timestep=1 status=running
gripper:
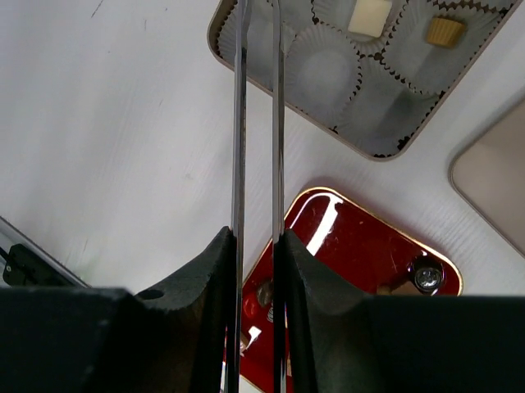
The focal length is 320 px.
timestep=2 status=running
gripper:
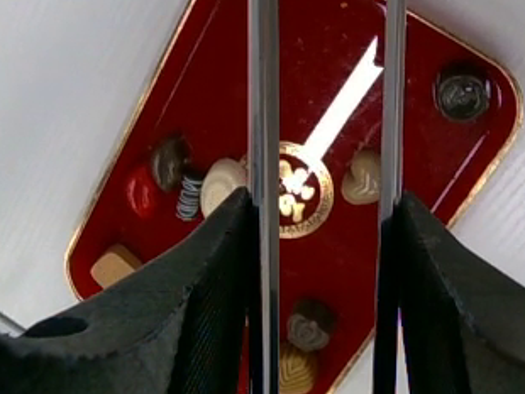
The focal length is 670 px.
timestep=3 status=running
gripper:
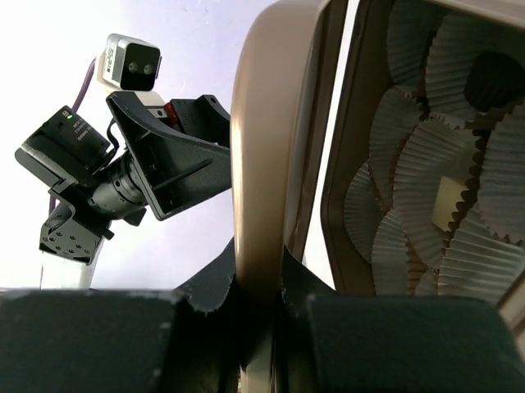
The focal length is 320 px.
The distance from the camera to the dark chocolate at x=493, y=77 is 6 in.
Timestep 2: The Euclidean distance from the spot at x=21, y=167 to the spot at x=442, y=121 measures 10 in.
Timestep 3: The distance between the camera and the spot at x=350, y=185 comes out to 11 in.
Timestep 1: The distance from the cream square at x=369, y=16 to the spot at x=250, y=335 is 13 in.
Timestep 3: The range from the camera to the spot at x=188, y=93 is 24 in.
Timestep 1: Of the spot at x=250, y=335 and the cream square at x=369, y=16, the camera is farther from the spot at x=250, y=335.
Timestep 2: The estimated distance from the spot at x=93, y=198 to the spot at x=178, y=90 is 3 in.
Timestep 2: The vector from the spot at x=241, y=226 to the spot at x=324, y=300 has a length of 11 in.
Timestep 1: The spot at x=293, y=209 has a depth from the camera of 12 in.
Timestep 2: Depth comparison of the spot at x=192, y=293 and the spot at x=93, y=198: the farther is the spot at x=93, y=198.
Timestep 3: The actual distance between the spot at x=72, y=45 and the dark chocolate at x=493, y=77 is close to 26 in.
